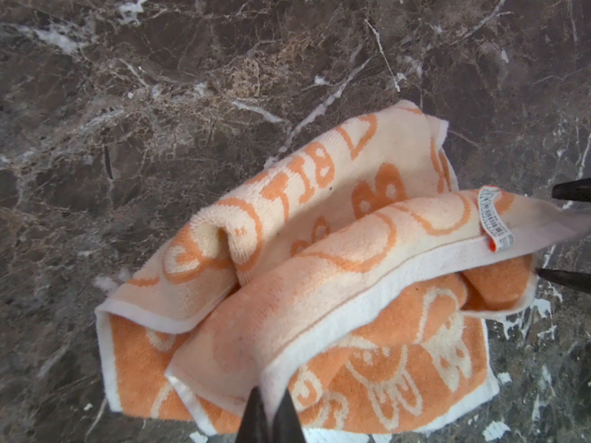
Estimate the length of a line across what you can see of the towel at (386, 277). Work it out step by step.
Actual size ≈ 22.1 cm
Opposite edges: (162, 418), (520, 195)
Size in pixels = sqrt((520 - 162)^2 + (418 - 195)^2) = 422 px
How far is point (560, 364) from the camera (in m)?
0.246
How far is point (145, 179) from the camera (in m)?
0.157
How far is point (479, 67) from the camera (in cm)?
24.2
